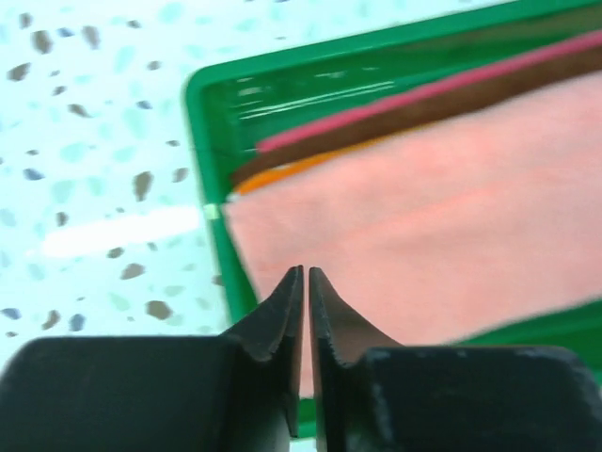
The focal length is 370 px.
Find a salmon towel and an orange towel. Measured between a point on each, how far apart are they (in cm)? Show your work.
Salmon towel: at (451, 216), depth ≈ 22.0 cm
Orange towel: at (282, 175), depth ≈ 22.4 cm
Offset across the image ≈ 10.4 cm
Depth offset = 22.4 - 22.0 = 0.4 cm
Total distance = √(offset across the image² + depth offset²) = √(10.4² + 0.4²) = 10.4 cm
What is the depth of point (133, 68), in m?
0.291
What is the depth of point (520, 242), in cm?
22.0
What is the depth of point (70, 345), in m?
0.034
